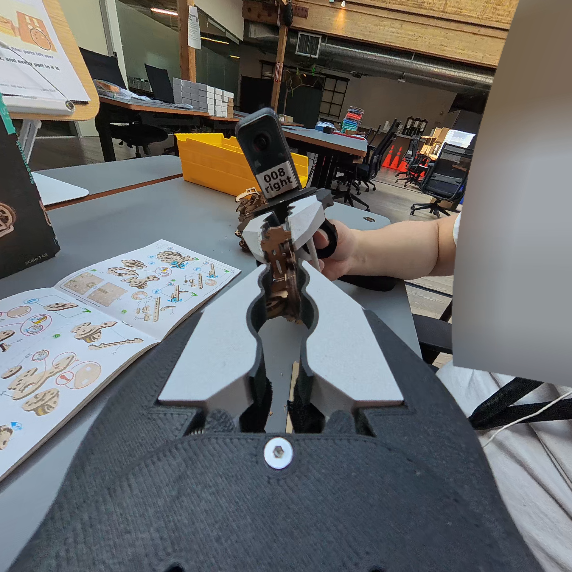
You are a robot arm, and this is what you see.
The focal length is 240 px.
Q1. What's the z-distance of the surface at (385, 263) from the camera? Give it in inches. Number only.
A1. 14.2

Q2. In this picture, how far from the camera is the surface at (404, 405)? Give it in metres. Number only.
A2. 0.063

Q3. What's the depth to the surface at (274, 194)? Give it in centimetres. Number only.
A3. 27.6

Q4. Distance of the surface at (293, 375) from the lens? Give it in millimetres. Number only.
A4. 226

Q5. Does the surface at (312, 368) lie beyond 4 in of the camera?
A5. No.

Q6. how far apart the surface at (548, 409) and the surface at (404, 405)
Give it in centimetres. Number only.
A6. 26.1

